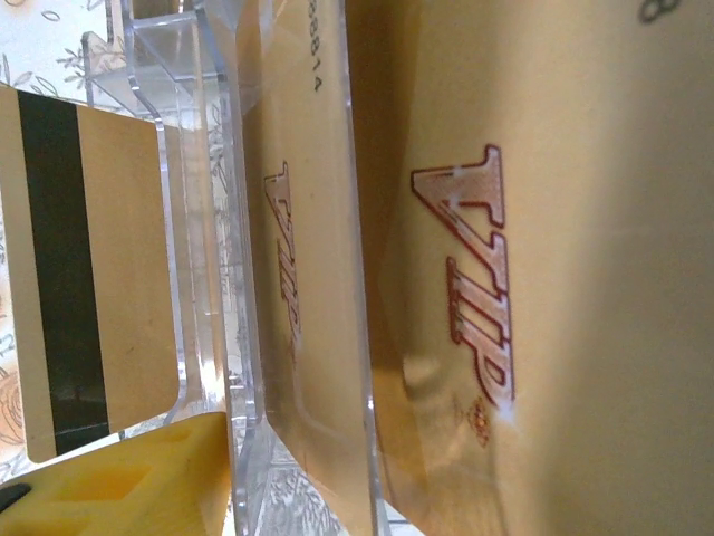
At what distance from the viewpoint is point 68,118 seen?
0.359 feet

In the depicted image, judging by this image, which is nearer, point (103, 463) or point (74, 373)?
point (103, 463)

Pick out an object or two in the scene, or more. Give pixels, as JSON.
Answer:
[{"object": "credit cards", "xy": [492, 280]}, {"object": "clear slotted rack", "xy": [212, 223]}]

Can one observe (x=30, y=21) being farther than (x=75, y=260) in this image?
Yes

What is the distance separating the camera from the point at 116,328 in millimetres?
117

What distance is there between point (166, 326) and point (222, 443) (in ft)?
0.188

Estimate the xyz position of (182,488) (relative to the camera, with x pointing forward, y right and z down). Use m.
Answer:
(0.067, -0.028, 0.034)

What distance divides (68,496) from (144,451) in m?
0.012

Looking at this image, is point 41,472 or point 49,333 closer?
point 41,472

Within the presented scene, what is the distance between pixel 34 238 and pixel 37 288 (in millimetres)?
12

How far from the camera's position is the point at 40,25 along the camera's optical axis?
0.145m

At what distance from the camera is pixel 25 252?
0.101m

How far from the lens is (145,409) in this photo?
120mm

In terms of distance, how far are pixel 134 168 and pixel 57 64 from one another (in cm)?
5.9

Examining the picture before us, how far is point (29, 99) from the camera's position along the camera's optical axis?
0.337 feet

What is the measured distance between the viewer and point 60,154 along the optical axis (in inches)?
4.24

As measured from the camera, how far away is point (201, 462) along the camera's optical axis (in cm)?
7.5

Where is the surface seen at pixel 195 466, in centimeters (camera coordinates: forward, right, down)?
(7.3, -2.8, 3.3)
